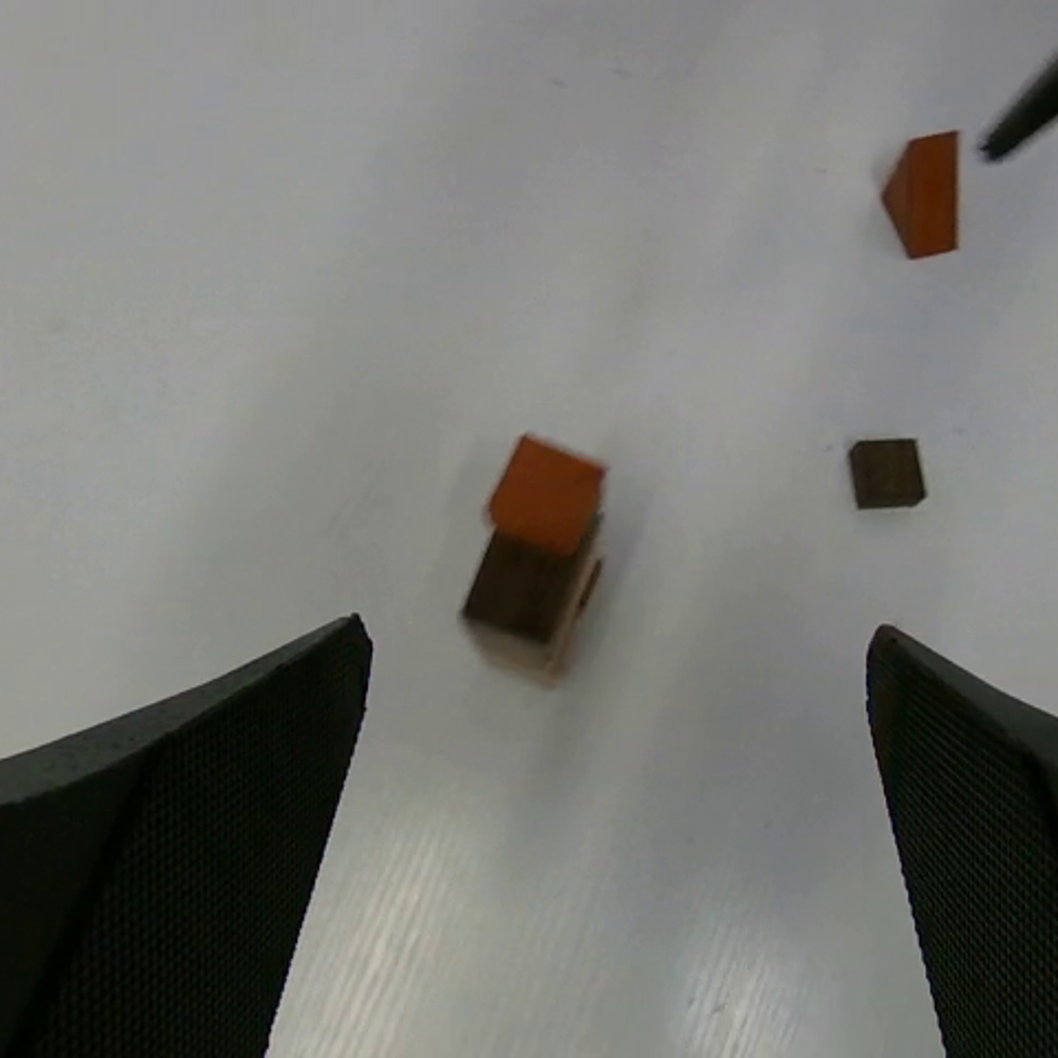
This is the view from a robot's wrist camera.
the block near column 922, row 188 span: 57 mm
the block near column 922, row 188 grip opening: 38 mm
